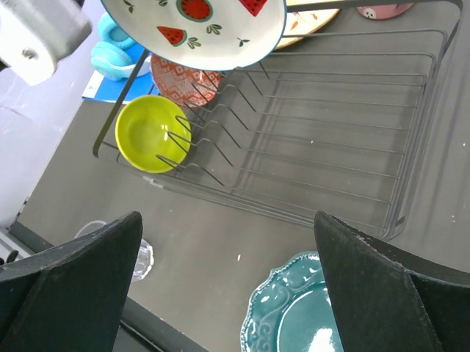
* **estimated width of the lime-green bowl at (144, 124) (m):** 0.111
* **further back: the lime-green bowl at (144, 124) or the teal scalloped plate:** lime-green bowl
* **Euclidean the lime-green bowl at (144, 124)–the red-patterned bowl at (180, 83) (m):** 0.090
